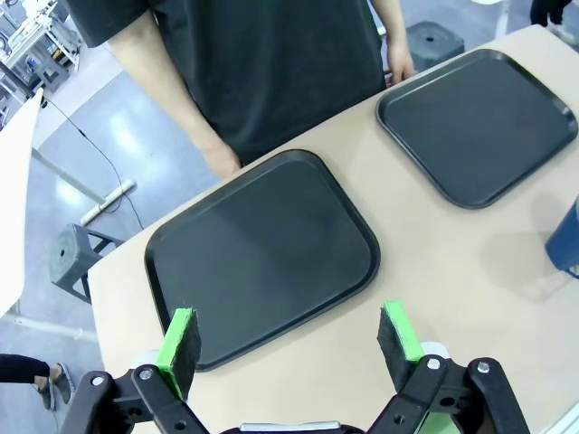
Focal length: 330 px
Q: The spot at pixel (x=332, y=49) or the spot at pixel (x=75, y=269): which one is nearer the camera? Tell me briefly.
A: The spot at pixel (x=332, y=49) is nearer the lens.
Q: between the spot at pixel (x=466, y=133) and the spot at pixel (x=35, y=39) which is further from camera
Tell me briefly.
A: The spot at pixel (x=35, y=39) is more distant.
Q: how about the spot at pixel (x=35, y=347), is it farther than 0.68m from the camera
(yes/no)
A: Yes.
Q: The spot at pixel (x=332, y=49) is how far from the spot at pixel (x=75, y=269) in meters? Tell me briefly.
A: Roughly 1.394m in a straight line.
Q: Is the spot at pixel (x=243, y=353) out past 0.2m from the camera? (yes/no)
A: Yes.
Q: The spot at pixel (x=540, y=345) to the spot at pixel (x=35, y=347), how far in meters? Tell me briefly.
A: Close to 2.471m.
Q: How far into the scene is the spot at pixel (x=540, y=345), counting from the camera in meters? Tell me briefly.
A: 0.316m.
